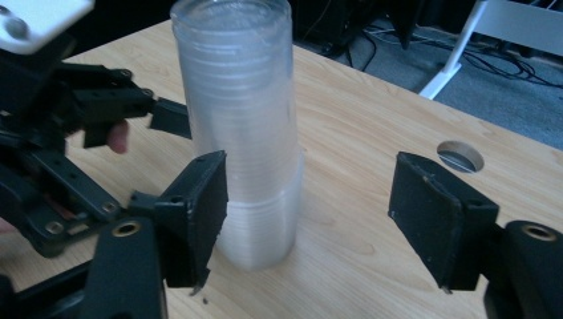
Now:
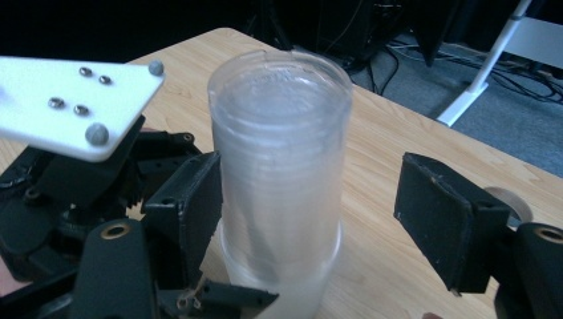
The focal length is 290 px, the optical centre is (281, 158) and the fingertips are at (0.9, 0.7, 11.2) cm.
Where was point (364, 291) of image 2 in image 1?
[334, 232]
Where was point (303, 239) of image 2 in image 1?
[265, 166]
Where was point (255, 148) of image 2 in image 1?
[213, 57]
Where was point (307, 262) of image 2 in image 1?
[270, 187]
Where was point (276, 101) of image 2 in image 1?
[228, 19]
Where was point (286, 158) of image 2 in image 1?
[239, 66]
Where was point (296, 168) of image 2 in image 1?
[249, 75]
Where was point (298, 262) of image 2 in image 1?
[261, 188]
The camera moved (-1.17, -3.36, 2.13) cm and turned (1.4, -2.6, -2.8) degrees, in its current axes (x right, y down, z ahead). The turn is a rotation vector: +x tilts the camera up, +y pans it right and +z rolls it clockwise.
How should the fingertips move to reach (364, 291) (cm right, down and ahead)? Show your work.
In image 1: (334, 232)
Lens distortion: small
Without the rotation = (334, 232) rotated by (-1.4, 2.6, 2.8) degrees = (344, 243)
Parallax in y = 243 − 291 = -48 px
Pixels from centre = 243 − 158 = 85 px
Depth = (focal length × move down − pixels from centre × move ahead) ÷ parallax = (290 × (-3.36) − 85 × 2.13) ÷ (-48) = (-974.4 − 181.05) ÷ (-48) = -1155.45 ÷ (-48) = 24.1 cm
Right of the camera = (x − centre x) × depth ÷ focal length = (364 − 281) × 24.1 ÷ 290 = 6.9 cm
Down from the camera = (y − centre y) × depth ÷ focal length = (291 − 158) × 24.1 ÷ 290 = 11.1 cm
Offset = (right, down, depth) − fingertips = (6.9, 11.1, 24.1) − (0.9, 0.7, 11.2) = (6.0, 10.4, 12.9) cm
Between the fingers? no
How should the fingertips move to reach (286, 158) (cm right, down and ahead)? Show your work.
In image 1: (239, 66)
Lens distortion: small
Without the rotation = (239, 66) rotated by (-1.4, 2.6, 2.8) degrees = (257, 73)
Parallax in y = 73 − 158 = -85 px
Pixels from centre = 73 − 158 = -85 px
Depth = (focal length × move down − pixels from centre × move ahead) ÷ parallax = (290 × (-3.36) − (-85) × 2.13) ÷ (-85) = (-974.4 − (-181.05)) ÷ (-85) = -793.35 ÷ (-85) = 9.3 cm
Right of the camera = (x − centre x) × depth ÷ focal length = (286 − 281) × 9.3 ÷ 290 = 0.2 cm
Down from the camera = (y − centre y) × depth ÷ focal length = (158 − 158) × 9.3 ÷ 290 = 0.0 cm
Offset = (right, down, depth) − fingertips = (0.2, 0.0, 9.3) − (0.9, 0.7, 11.2) = (-0.7, -0.7, -1.9) cm
Between the fingers? maybe
